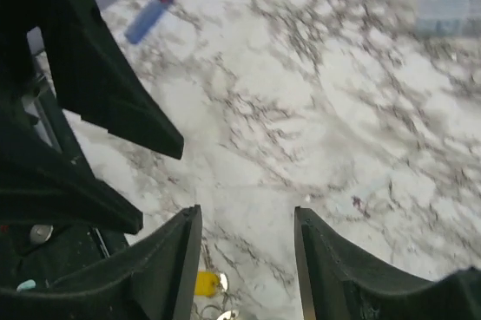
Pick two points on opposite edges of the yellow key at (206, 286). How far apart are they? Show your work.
True size: about 2.2 cm
Endpoints: (205, 296), (209, 272)
Size in the image = sqrt((209 - 205)^2 + (296 - 272)^2) = 24 px
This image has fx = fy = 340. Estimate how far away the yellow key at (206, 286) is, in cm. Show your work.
Distance from the camera = focal length * true size / size in the image = 340 * 2.2 / 24 = 31.2 cm
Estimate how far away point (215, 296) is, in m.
0.315
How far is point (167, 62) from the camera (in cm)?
46.7
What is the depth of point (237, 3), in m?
0.486
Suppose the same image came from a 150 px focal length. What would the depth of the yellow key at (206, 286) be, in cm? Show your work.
Distance from the camera = focal length * true size / size in the image = 150 * 2.2 / 24 = 13.8 cm
